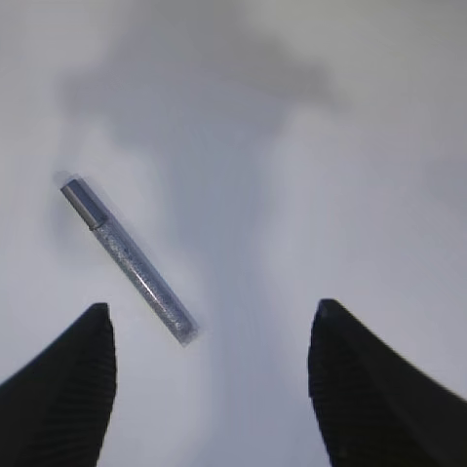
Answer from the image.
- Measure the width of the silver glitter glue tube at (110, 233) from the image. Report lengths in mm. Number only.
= 18
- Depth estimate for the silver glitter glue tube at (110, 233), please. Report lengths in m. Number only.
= 0.301
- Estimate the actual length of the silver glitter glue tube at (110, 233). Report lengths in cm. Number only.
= 12.9
